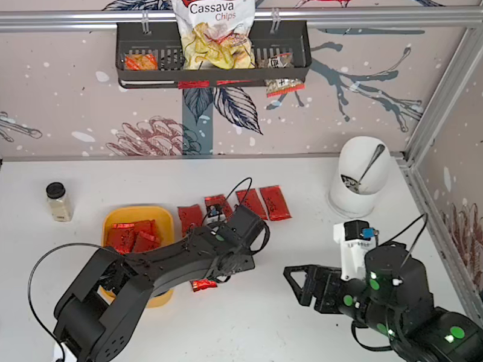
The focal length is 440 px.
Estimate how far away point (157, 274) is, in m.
0.595
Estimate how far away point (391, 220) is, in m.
1.085
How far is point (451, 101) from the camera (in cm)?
109.3
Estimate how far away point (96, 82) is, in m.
1.098
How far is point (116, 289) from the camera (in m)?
0.598
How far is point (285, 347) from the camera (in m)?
0.890
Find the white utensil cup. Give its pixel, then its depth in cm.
(361, 173), 105.4 cm
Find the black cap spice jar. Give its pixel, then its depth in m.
(60, 205), 1.044 m
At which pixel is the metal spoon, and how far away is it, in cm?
(354, 185), 110.2 cm
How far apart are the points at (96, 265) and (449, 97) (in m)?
0.992
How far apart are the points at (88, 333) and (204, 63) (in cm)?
57.2
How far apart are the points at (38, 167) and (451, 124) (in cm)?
109.4
